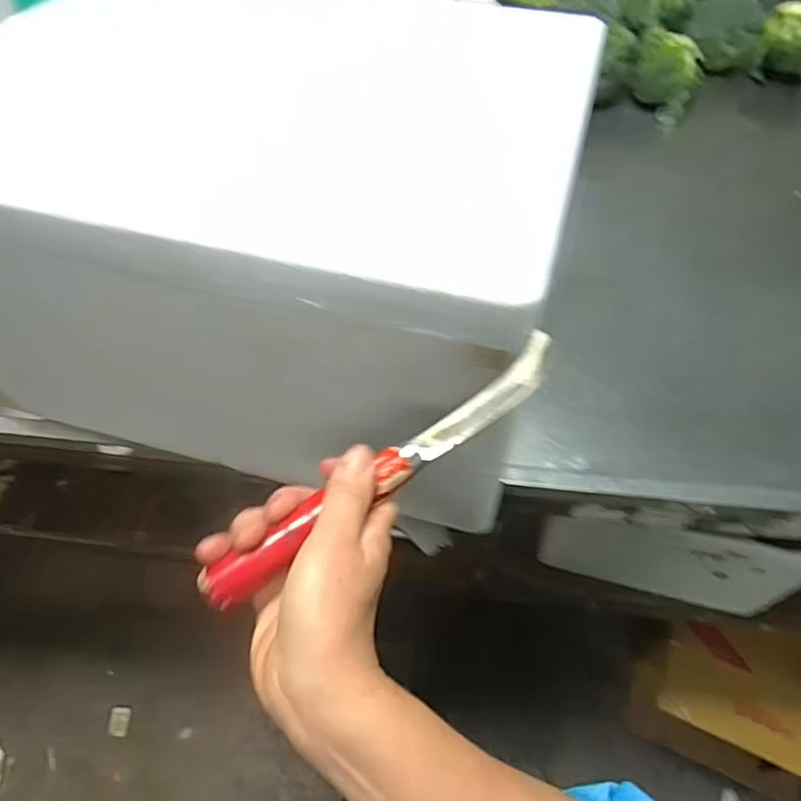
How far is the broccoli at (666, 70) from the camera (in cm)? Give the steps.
Edges: (666, 28), (666, 127)
Actual size across the view ≈ 16.2 cm
Apparent size = 127 − 28 = 99 px
Focal length ≈ 600 px
Depth = focal length × actual size ÷ apparent size = 600 × 16.2 ÷ 99 = 98.2 cm
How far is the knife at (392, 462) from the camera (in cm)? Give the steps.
Edges: (206, 599), (547, 354)
Actual size across the view ≈ 22.5 cm
Apparent size = √((547 − 206)² + (599 − 354)²) = 420 px
Depth = focal length × actual size ÷ apparent size = 600 × 22.5 ÷ 420 = 32.1 cm
